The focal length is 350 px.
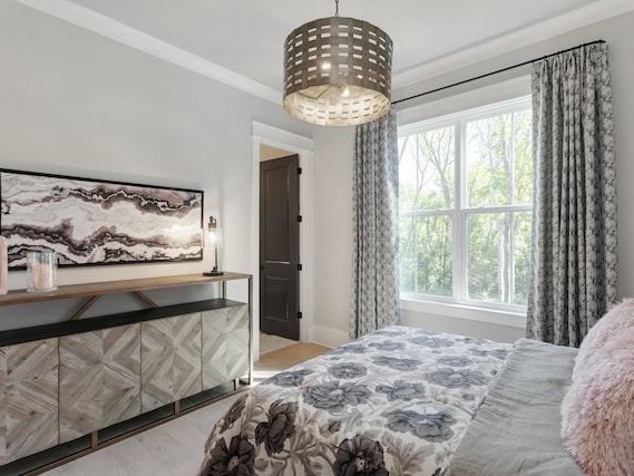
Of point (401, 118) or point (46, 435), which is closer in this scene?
point (46, 435)

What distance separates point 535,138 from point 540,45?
2.46 feet

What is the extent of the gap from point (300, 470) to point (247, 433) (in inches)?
11.6

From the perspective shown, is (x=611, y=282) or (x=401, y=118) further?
(x=401, y=118)

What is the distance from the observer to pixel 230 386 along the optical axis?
3138 mm

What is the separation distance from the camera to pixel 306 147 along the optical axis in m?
4.28

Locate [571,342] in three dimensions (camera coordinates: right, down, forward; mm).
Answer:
(1797, 740, 2447)

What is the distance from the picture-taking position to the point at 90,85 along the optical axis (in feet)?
8.59

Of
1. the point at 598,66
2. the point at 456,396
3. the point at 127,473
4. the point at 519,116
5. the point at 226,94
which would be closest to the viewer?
the point at 456,396

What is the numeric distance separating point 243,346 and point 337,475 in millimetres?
2027

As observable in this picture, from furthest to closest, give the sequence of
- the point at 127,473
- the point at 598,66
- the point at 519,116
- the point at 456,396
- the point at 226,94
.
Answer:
the point at 226,94, the point at 519,116, the point at 598,66, the point at 127,473, the point at 456,396

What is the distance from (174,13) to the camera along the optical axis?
2.58 meters

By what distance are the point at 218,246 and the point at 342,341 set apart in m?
1.80

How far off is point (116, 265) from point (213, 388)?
129cm

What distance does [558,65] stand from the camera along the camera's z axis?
8.37 feet

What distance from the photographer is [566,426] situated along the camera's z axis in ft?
3.59

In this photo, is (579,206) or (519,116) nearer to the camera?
(579,206)

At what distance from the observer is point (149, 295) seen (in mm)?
2904

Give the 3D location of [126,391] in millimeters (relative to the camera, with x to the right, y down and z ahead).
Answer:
(-1242, 1005, 2354)

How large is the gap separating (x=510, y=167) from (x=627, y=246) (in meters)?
1.02

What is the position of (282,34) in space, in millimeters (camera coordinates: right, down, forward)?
(-271, -1619, 2823)

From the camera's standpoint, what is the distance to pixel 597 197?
2.40m

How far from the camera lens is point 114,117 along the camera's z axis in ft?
8.99
